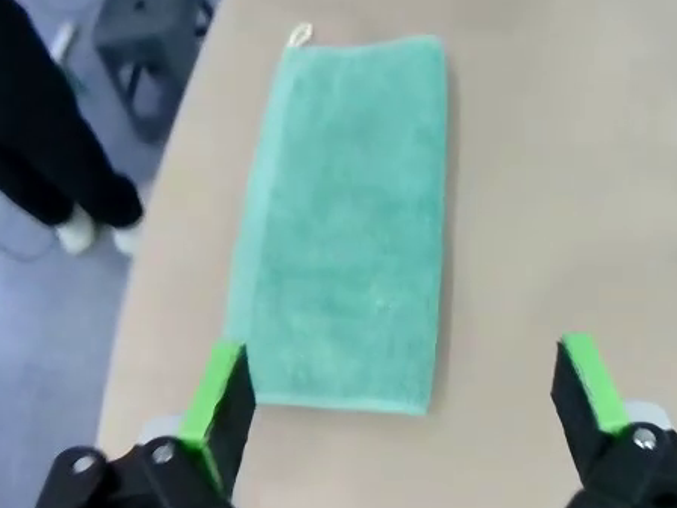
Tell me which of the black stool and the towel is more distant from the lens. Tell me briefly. I think the black stool.
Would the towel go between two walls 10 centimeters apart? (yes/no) No.
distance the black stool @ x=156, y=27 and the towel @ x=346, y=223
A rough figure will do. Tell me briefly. Somewhere around 104 centimeters.
